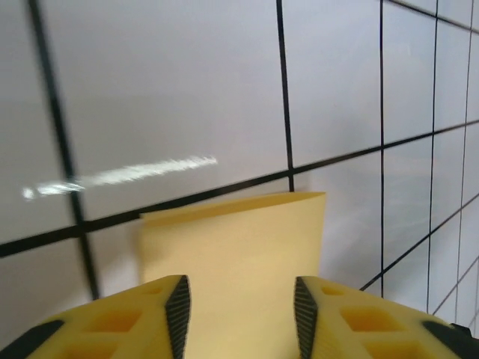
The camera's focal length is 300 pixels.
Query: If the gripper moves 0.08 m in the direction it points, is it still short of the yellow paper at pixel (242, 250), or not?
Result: no
